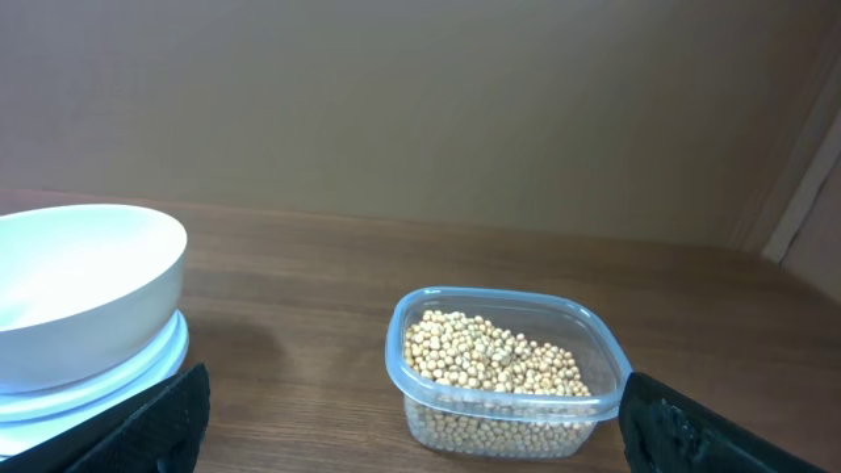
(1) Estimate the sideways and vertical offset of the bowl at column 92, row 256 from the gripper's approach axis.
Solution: Left 10.7 inches, down 3.6 inches.
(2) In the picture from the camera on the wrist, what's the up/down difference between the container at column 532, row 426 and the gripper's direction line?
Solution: Down 5.6 inches.
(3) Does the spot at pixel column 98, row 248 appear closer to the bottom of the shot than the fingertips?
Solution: No.
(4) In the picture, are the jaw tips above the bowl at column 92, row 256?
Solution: No.
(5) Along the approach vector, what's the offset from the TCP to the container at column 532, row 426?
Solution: 4.6 inches.
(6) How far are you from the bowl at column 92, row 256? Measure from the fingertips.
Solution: 14.7 inches.
